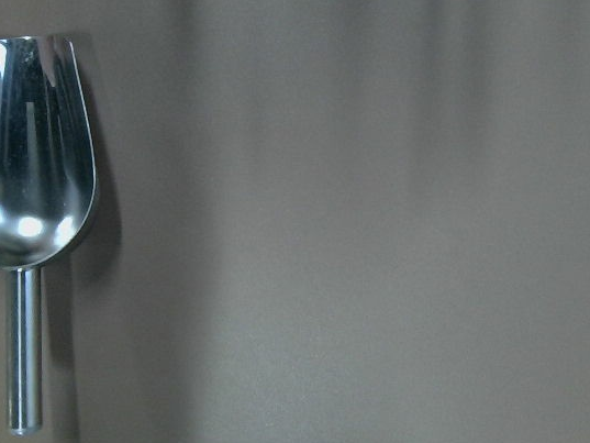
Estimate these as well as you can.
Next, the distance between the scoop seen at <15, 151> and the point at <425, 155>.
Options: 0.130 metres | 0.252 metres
0.252 metres
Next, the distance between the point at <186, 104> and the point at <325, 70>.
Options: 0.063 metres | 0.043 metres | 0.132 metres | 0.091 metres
0.091 metres
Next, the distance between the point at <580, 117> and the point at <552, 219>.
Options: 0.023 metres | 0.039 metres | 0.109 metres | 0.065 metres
0.065 metres
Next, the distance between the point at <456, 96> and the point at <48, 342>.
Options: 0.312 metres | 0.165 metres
0.312 metres
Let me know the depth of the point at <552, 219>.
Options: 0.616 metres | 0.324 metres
0.324 metres
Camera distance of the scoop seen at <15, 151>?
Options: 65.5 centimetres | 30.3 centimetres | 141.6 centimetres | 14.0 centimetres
30.3 centimetres
